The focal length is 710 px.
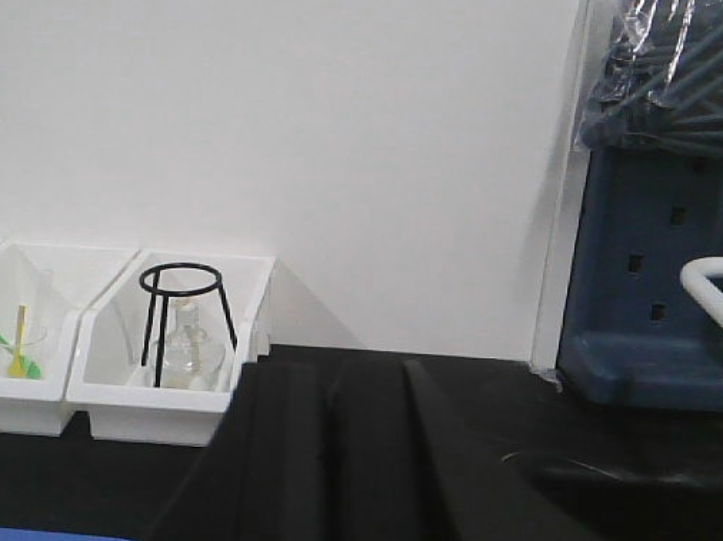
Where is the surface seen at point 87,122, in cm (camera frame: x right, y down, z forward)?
(-30.2, -16.4, 75.9)

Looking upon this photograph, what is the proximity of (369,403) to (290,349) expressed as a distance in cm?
76.1

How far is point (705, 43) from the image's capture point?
0.660 metres

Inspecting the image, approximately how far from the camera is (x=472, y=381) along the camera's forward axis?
2.665 ft

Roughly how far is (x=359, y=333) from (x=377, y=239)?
122 mm

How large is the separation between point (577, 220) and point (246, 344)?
15.45 inches

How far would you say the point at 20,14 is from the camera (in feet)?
2.352

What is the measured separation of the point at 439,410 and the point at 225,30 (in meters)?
0.697

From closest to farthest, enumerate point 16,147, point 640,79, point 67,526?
point 67,526 → point 640,79 → point 16,147

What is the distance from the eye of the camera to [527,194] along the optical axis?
0.794m

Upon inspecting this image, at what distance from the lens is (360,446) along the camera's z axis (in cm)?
9.4

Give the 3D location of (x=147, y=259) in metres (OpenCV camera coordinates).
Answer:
(-0.241, -0.012, 0.787)

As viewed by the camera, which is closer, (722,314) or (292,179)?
(722,314)

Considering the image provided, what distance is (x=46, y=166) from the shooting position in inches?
30.61

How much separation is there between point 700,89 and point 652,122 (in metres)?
0.053

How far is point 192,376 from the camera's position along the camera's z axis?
71.3 centimetres

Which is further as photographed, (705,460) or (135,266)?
(135,266)

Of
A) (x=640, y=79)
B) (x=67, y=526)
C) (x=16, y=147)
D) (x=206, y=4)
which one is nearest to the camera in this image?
(x=67, y=526)

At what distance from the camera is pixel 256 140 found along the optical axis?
769mm

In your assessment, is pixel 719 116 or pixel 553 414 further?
pixel 553 414

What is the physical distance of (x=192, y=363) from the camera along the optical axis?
2.334 feet

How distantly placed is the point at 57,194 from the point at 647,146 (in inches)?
24.72

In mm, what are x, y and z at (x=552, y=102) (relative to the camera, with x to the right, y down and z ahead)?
(203, -180, 756)
